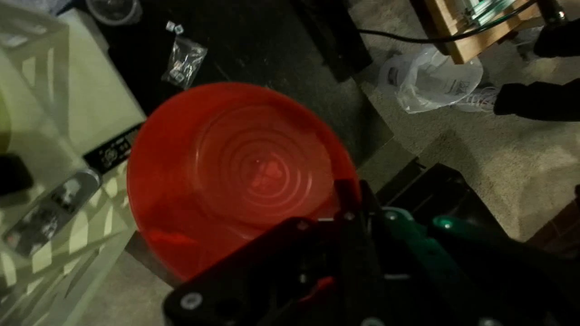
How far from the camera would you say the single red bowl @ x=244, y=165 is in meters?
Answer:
0.207 meters
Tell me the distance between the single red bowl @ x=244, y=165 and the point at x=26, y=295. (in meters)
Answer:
0.483 meters
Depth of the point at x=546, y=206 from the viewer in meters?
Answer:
1.650 meters
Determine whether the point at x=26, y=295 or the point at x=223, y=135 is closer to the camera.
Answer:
the point at x=223, y=135
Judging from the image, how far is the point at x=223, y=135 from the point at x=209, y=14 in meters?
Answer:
0.757 meters
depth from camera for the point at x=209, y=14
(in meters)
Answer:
0.842 meters
